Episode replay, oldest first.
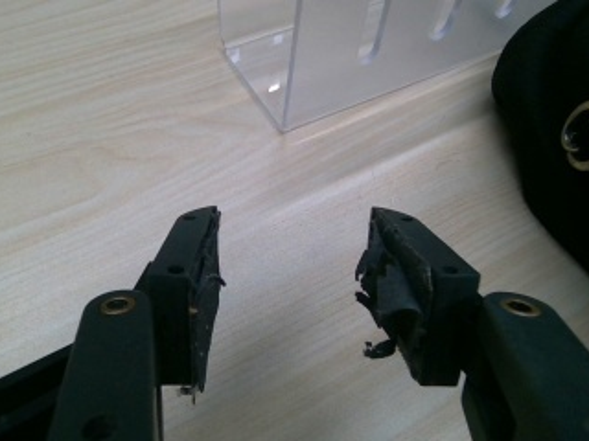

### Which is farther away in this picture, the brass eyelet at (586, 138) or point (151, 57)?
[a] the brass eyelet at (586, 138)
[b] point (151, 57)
[b] point (151, 57)

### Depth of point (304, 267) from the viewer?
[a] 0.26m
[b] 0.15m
[b] 0.15m

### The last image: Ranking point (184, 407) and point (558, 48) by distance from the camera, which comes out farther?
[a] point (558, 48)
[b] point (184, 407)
[a] point (558, 48)

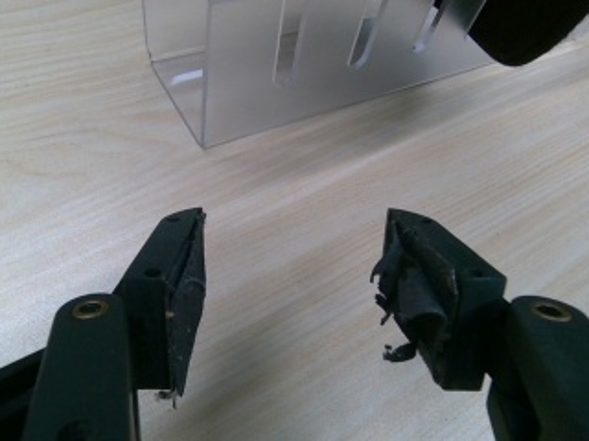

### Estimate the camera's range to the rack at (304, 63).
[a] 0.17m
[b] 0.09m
[a] 0.17m

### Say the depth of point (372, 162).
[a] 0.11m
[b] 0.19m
[b] 0.19m

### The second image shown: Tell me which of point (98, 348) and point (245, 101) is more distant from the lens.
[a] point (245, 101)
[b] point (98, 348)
[a] point (245, 101)

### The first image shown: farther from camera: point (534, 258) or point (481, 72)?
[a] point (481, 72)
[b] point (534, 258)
[a] point (481, 72)

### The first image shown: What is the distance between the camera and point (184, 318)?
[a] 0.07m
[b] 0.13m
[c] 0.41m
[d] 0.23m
[a] 0.07m

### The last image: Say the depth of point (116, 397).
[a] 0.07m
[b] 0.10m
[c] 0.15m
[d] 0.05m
[d] 0.05m

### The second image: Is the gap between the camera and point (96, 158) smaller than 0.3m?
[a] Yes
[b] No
[a] Yes

